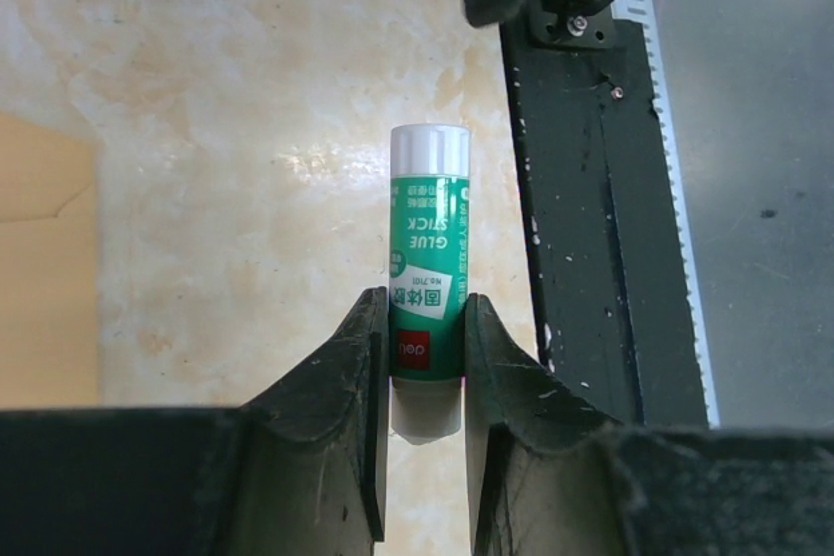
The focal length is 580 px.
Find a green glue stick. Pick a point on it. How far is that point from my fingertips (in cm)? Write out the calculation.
Where the fingertips would meet: pixel (426, 310), depth ≈ 14.9 cm
Green glue stick: pixel (427, 145), depth ≈ 13.3 cm
Forward = object depth - fingertip depth = 13.3 - 14.9 = -1.6 cm
Right of the fingertips ≈ 0.0 cm
Down from the fingertips ≈ -4.0 cm
Straight-line distance = √(forward² + right² + down²) = √((-1.6)² + 0.0² + (-4.0)²) = 4.3 cm
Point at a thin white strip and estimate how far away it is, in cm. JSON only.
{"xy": [631, 11], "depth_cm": 42.1}
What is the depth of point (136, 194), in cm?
27.4
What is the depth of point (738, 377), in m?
0.399
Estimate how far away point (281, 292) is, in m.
0.292
